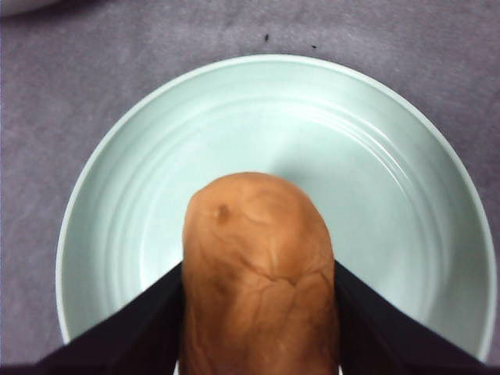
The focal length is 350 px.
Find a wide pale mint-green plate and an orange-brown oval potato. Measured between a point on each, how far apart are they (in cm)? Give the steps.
Wide pale mint-green plate: pixel (305, 120), depth ≈ 18.8 cm
Orange-brown oval potato: pixel (261, 316), depth ≈ 8.9 cm
Offset across the image ≈ 7.2 cm
Depth offset = 18.8 − 8.9 = 9.9 cm
Distance = √(offset across the image² + depth offset²) = √(7.2² + 9.9²) = 12.2 cm
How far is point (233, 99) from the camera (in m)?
0.188
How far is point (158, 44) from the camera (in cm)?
21.2
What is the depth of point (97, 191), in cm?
17.6
